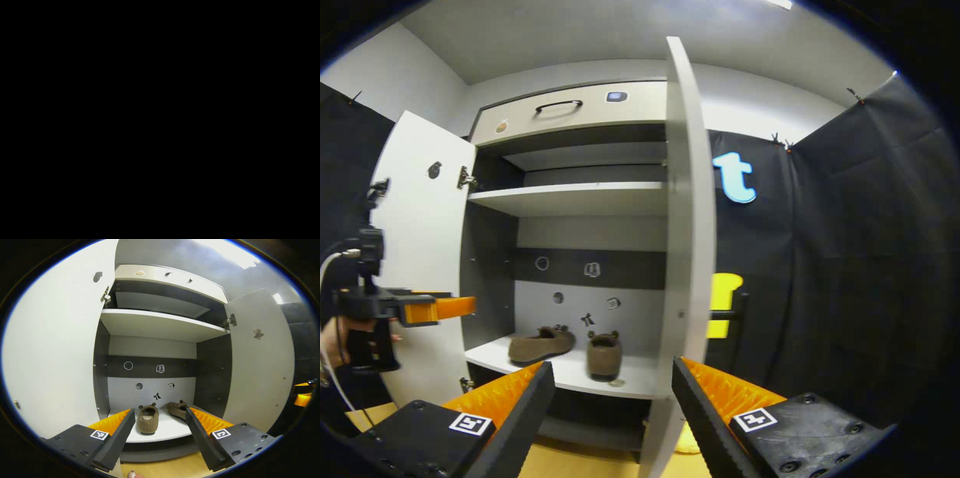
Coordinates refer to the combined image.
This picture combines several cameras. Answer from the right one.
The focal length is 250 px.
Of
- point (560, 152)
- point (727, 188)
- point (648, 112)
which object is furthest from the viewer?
point (727, 188)

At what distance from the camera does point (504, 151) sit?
55.6cm

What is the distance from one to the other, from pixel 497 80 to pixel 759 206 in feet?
7.192

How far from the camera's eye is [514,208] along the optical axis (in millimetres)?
632

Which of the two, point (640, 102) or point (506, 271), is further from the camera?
point (506, 271)

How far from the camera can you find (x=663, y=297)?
27.44 inches

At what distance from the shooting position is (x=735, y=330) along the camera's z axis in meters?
0.938

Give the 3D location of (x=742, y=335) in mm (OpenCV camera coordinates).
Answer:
(465, 466, 937)

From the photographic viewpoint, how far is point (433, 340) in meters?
0.338

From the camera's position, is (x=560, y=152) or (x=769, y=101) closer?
(x=560, y=152)

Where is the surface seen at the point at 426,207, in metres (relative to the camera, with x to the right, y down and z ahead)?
(-0.430, -0.084, 0.354)

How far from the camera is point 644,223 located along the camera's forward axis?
2.421ft

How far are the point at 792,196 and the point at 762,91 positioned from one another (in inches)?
38.97

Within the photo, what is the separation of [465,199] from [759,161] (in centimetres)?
125.4

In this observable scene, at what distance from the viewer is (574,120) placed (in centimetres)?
47.4

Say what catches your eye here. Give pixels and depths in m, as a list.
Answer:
- drawer [570, 113]: 0.478 m

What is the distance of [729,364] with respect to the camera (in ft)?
2.982

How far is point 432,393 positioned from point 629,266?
66.5cm
